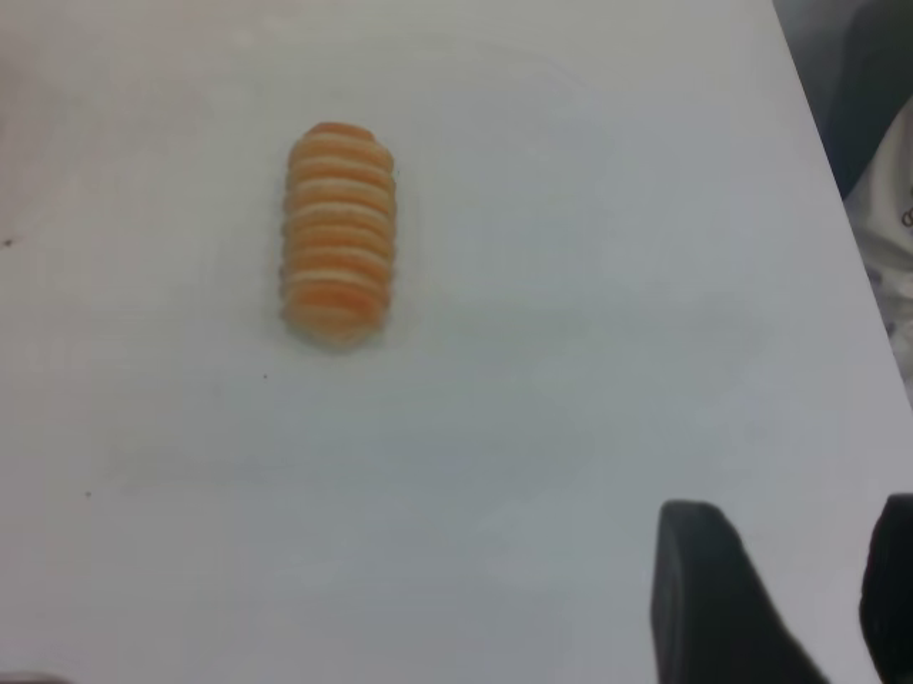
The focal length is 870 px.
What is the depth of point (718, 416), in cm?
47.9
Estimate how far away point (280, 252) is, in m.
0.518
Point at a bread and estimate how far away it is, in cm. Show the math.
Position in the image: (340, 188)
Edges: (284, 232), (392, 238)
Span in the image = √((392 - 284)² + (238 - 232)²) = 108 px
Actual span ≈ 6.1 cm
Distance from the camera = focal length × actual span / span in the image = 870 × 6.1 / 108 = 49.1 cm
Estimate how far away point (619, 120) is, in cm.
59.0
